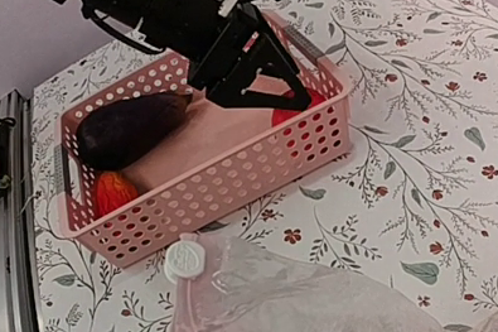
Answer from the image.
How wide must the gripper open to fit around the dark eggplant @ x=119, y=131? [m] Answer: Roughly 0.067m.
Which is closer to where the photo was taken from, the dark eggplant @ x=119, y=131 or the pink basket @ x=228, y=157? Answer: The pink basket is closest.
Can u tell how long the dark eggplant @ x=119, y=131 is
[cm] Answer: 13.6cm.
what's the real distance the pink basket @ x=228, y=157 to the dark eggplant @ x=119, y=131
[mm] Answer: Estimated: 172mm.
